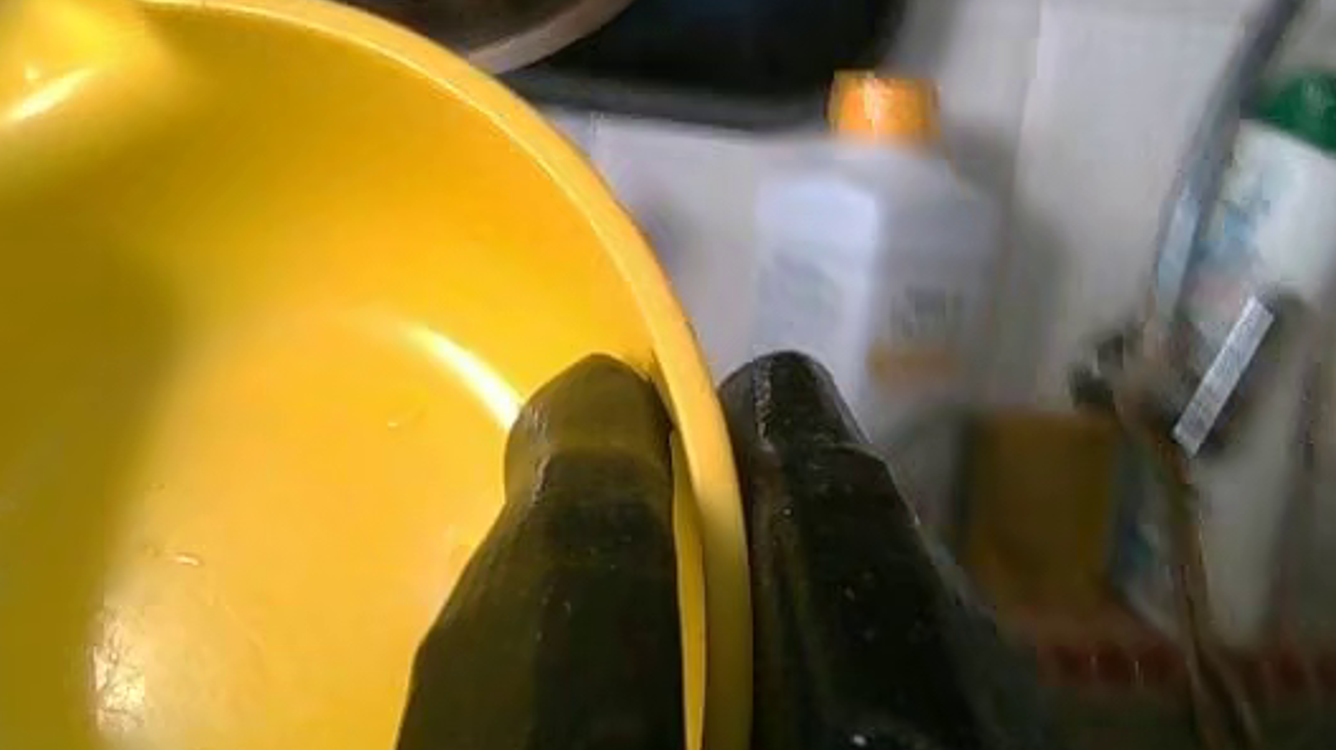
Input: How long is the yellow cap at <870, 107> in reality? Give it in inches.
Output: 1.6
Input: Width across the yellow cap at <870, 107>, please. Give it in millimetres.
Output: 24
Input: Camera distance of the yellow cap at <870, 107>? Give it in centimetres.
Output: 39.0
